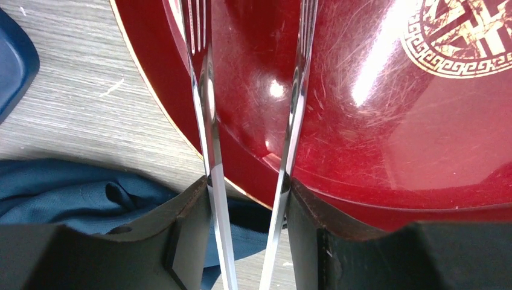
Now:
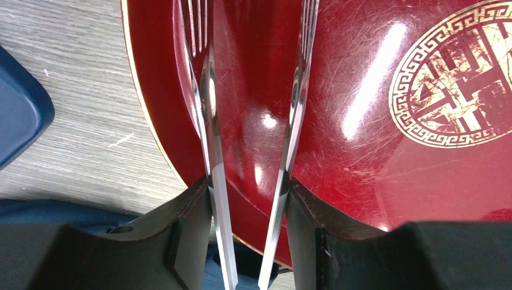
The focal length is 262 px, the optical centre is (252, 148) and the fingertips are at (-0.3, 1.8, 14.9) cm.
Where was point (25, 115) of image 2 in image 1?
[8, 60]
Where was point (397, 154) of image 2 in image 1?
[406, 89]
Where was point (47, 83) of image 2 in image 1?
[26, 24]
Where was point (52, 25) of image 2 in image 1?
out of view
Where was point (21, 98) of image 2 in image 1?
[0, 41]
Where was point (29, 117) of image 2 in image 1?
[13, 63]
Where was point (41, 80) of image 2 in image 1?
[19, 20]
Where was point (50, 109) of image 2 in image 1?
[33, 55]
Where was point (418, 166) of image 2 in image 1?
[429, 102]
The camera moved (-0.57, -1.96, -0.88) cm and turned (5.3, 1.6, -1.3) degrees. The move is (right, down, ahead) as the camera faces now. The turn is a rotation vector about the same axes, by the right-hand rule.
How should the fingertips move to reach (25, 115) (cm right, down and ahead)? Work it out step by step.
Match in image 1: (8, 60)
Lens distortion: small
Without the rotation = (8, 60) rotated by (-5.3, -1.6, 1.3) degrees = (3, 79)
Shift in y = 79 - 115 = -36 px
Pixels from centre = 79 - 148 = -69 px
Depth = (focal length * move down - pixels from centre * move ahead) / shift = (262 * (-1.96) - (-69) * (-0.88)) / (-36) = (-513.52 - 60.72) / (-36) = -574.24 / (-36) = 16.0 cm
Right of the camera ~ -14.1 cm
Down from the camera ~ -2.1 cm
From the fingertips = (right, down, depth) - fingertips = (-14.1, -2.1, 16.0) - (-0.3, 1.8, 14.9) = (-13.8, -3.9, 1.1) cm
Between the fingers? no
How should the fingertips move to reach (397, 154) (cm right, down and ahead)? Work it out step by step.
Match in image 1: (406, 89)
Lens distortion: small
Without the rotation = (406, 89) rotated by (-5.3, -1.6, 1.3) degrees = (395, 118)
Shift in y = 118 - 154 = -36 px
Pixels from centre = 118 - 148 = -30 px
Depth = (focal length * move down - pixels from centre * move ahead) / shift = (262 * (-1.96) - (-30) * (-0.88)) / (-36) = (-513.52 - 26.4) / (-36) = -539.92 / (-36) = 15.0 cm
Right of the camera = (x - centre x) * depth / focal length = (397 - 252) * 15.0 / 262 = 8.3 cm
Down from the camera = (y - centre y) * depth / focal length = (154 - 148) * 15.0 / 262 = 0.3 cm
From the fingertips = (right, down, depth) - fingertips = (8.3, 0.3, 15.0) - (-0.3, 1.8, 14.9) = (8.6, -1.5, 0.1) cm
Between the fingers? no
